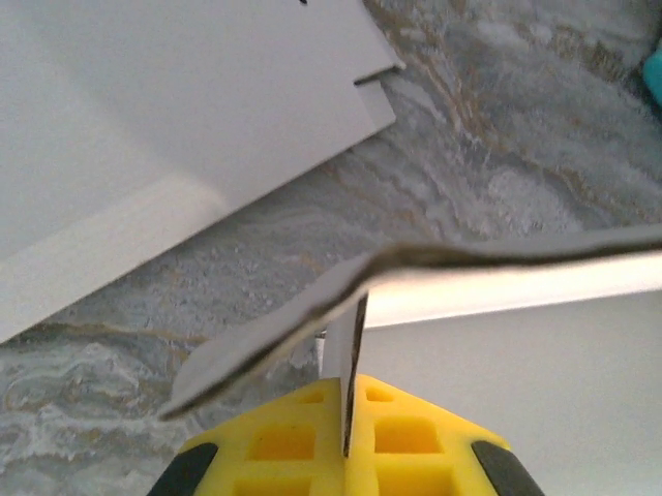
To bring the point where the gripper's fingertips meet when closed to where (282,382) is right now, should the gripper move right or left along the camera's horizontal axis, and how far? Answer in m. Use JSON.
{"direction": "left", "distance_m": 0.028}

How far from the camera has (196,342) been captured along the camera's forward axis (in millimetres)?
197

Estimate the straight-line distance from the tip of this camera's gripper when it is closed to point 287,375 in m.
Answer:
0.12

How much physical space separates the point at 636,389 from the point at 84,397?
264 millimetres

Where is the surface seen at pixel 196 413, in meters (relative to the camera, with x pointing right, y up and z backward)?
(-0.067, -0.079, -0.193)

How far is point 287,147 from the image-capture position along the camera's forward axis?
19.0 cm

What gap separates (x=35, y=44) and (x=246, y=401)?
0.602ft

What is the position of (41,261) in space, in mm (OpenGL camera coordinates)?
(-118, -5, -162)

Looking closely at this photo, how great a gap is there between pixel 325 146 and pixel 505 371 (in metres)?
0.15

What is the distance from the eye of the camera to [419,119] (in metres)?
0.24

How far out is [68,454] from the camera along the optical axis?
0.18 metres

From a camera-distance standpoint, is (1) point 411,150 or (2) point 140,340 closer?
(2) point 140,340

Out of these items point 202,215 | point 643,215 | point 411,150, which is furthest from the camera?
point 643,215

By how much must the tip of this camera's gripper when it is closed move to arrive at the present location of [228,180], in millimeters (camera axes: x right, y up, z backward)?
(-50, 66, -90)

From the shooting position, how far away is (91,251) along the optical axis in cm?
16.6

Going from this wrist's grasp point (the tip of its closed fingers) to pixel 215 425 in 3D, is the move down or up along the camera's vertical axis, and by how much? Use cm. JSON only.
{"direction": "down", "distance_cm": 5.0}

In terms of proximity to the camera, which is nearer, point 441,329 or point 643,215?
point 441,329

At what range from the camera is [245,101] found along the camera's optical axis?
18.7 centimetres

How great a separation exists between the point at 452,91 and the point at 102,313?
0.23 m

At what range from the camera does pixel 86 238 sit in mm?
166

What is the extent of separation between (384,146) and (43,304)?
0.18 m

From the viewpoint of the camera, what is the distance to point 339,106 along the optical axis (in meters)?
0.20

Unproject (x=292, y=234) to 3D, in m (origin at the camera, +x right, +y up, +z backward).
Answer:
(-0.023, 0.008, -0.215)

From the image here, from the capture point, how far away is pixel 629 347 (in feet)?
0.66

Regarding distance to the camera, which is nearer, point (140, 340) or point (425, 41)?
point (140, 340)

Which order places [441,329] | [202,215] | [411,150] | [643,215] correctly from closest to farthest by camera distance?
1. [202,215]
2. [441,329]
3. [411,150]
4. [643,215]

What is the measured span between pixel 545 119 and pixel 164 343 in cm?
26.2
